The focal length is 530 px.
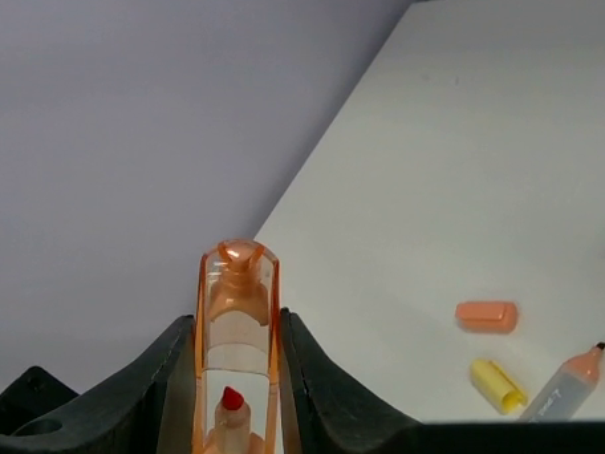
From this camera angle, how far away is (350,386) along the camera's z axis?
0.092 metres

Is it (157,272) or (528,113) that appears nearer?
(528,113)

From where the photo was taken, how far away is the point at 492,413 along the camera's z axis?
39.2 centimetres

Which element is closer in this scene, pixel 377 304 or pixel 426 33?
pixel 377 304

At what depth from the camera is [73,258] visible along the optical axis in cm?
64.0

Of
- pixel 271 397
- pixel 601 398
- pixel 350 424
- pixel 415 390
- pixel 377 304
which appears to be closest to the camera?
pixel 350 424

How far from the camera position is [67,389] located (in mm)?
223

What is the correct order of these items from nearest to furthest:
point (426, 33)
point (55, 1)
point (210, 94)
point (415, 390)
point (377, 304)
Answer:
point (415, 390)
point (377, 304)
point (55, 1)
point (210, 94)
point (426, 33)

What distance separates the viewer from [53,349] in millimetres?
655

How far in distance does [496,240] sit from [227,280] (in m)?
0.388

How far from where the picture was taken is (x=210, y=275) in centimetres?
13.8

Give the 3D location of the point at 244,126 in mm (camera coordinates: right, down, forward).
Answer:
(-80, -136, 721)

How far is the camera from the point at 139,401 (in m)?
0.083

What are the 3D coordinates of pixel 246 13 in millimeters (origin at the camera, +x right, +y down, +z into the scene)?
(-73, -272, 684)

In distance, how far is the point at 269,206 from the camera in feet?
2.542

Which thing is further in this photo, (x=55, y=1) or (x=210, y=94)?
(x=210, y=94)

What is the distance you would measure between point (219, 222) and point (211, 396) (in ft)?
1.962

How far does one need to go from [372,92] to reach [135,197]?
1.150ft

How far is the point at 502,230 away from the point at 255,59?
0.400 metres

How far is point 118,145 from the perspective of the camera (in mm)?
637

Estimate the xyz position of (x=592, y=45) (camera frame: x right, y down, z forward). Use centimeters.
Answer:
(27.2, -17.0, 52.7)

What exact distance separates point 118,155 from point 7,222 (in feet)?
0.503

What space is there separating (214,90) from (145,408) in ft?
2.119
